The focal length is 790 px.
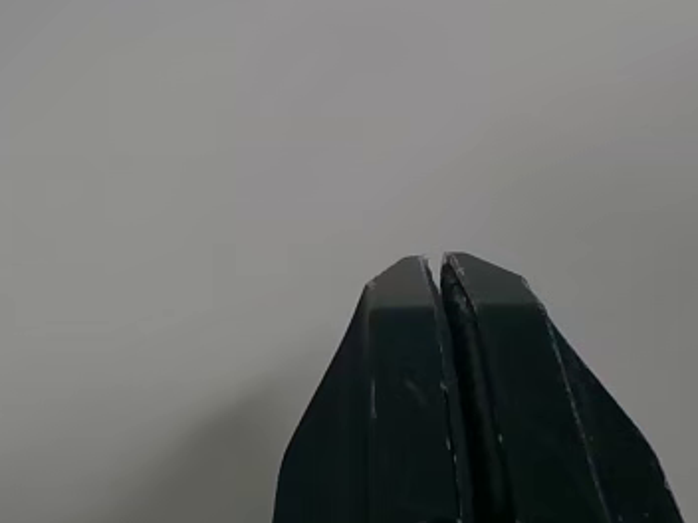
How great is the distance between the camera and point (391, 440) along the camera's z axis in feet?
0.209

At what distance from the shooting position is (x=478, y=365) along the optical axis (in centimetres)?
7.1

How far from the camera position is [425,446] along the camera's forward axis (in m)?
0.063

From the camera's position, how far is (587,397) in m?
0.069

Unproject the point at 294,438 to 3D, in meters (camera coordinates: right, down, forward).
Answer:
(-0.005, 0.015, 0.068)

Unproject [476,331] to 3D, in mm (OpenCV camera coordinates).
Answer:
(12, 6, 74)

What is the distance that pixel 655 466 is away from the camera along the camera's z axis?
64 mm

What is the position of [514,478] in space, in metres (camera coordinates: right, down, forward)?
(0.013, 0.017, 0.061)

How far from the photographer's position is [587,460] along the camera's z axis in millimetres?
63

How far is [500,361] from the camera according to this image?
70 millimetres

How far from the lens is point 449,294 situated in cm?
8.3

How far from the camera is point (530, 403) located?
0.067m
